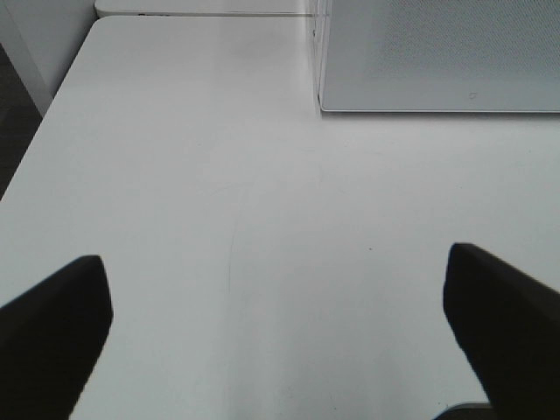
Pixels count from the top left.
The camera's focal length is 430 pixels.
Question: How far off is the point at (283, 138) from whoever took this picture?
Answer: 20.8 inches.

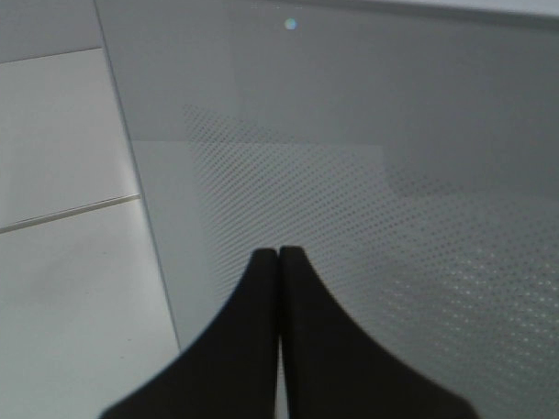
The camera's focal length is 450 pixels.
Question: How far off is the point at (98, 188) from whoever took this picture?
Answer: 21.3 inches.

